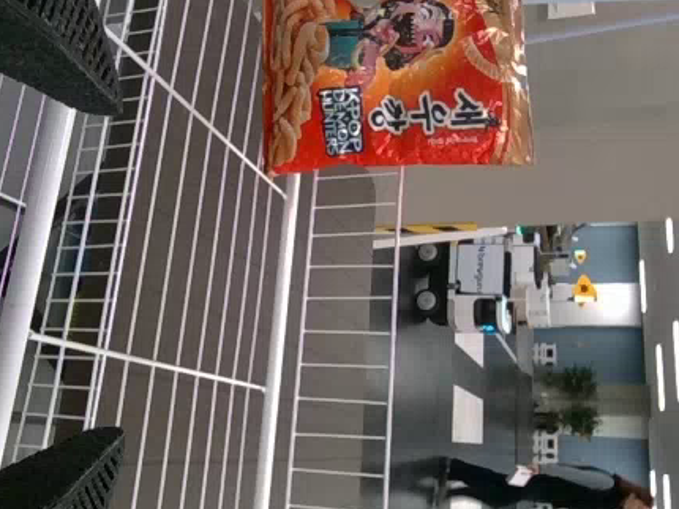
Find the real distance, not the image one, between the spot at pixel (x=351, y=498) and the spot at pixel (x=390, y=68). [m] 0.92
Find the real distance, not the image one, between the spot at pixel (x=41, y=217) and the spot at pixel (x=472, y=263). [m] 3.92
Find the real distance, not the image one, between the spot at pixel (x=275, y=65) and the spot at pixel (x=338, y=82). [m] 0.05
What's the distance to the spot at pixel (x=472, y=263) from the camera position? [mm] 4070
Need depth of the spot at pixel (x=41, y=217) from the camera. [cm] 28
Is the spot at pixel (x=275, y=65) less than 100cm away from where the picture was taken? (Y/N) Y
